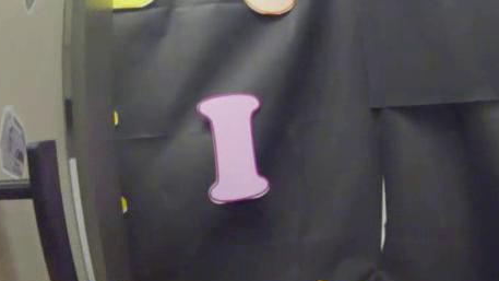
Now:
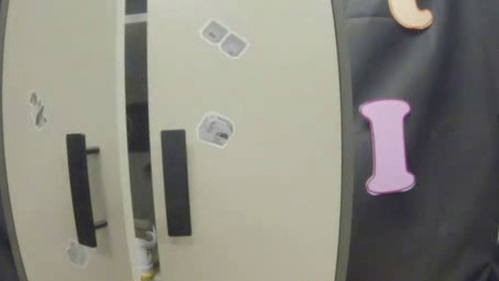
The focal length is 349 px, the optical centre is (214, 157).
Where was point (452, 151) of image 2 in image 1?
[314, 150]
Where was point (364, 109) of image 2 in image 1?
[202, 107]
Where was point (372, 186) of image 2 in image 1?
[216, 194]
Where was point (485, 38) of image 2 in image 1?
[359, 23]
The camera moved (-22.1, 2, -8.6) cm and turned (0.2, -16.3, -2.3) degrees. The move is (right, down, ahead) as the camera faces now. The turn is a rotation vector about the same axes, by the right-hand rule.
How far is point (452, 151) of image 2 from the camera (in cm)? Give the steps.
In image 1: (314, 150)
Lens distortion: too large to triangulate
Depth ≈ 94.1 cm
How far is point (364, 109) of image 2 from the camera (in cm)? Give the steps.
In image 1: (202, 107)
Lens distortion: too large to triangulate
Depth ≈ 99.7 cm
